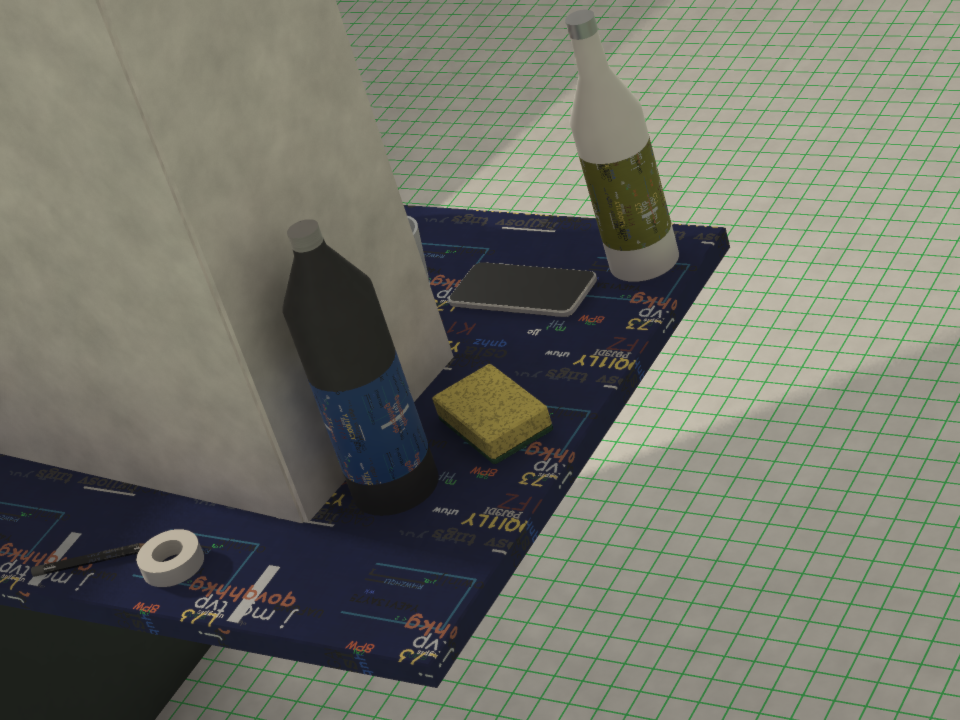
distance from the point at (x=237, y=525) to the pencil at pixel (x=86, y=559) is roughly 15 centimeters
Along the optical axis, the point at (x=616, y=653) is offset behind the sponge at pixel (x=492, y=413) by 88 centimeters.
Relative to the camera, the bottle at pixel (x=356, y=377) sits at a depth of 223 centimeters.
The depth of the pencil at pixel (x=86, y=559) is 238 centimeters.
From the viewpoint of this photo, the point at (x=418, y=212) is 277 centimeters away.
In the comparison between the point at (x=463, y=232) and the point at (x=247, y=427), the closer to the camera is the point at (x=247, y=427).
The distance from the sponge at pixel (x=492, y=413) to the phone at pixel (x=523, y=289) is 24 centimeters.
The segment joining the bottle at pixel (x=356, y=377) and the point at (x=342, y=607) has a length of 22 centimeters.
